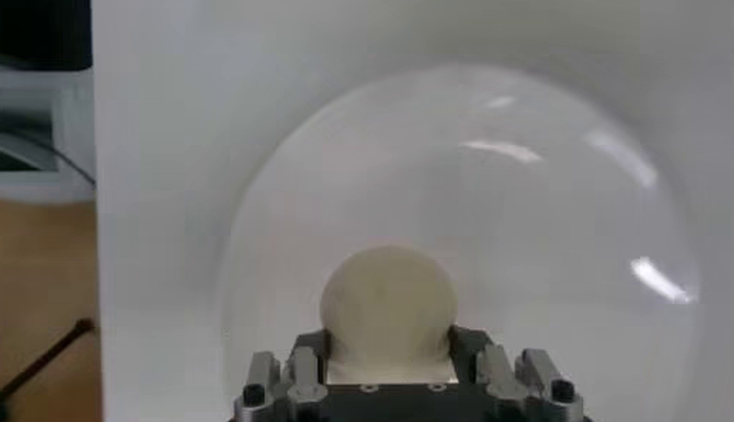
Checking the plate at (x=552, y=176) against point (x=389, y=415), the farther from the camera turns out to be the plate at (x=552, y=176).
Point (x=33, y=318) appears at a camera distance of 38.8 inches.
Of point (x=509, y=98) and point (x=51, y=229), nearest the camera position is point (x=509, y=98).
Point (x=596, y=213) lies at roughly 12.4 inches from the camera.
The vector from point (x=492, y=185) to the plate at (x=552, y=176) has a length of 1.6 inches.
